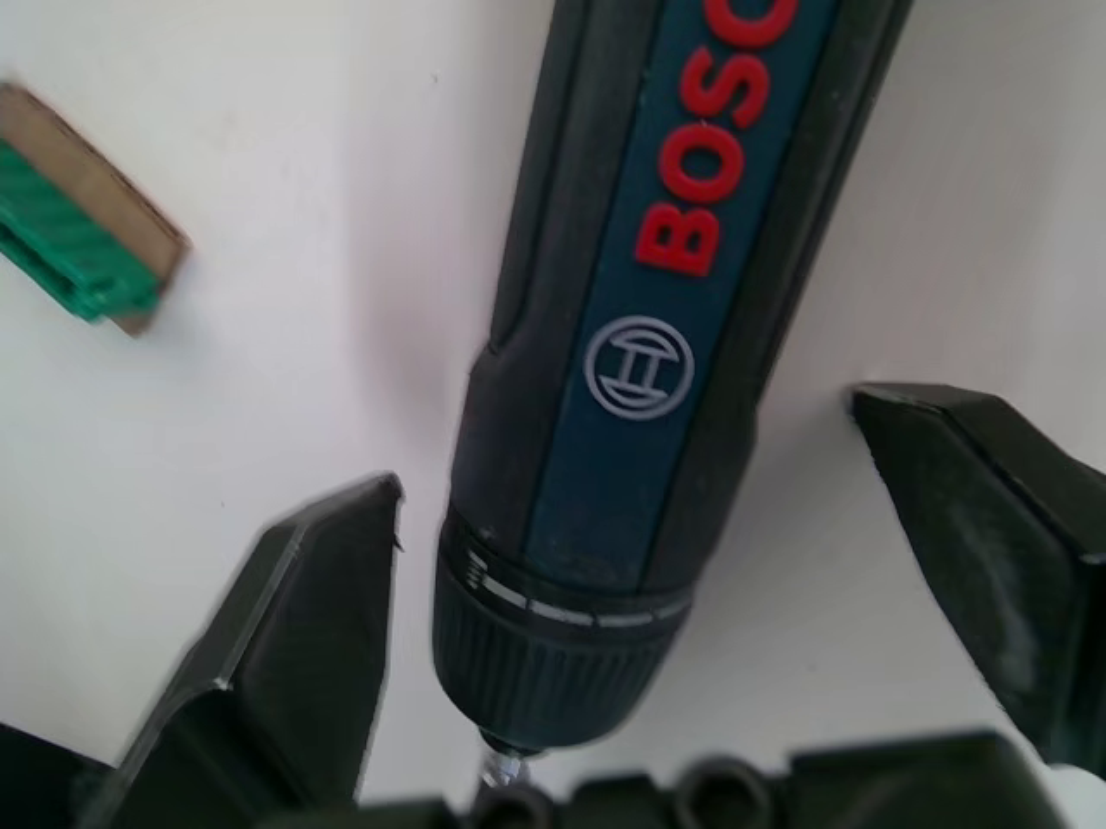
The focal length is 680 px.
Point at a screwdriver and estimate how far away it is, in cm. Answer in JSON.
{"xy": [666, 346], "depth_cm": 7.0}
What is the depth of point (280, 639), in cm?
6.8
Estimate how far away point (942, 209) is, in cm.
8.4
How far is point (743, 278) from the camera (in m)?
0.068
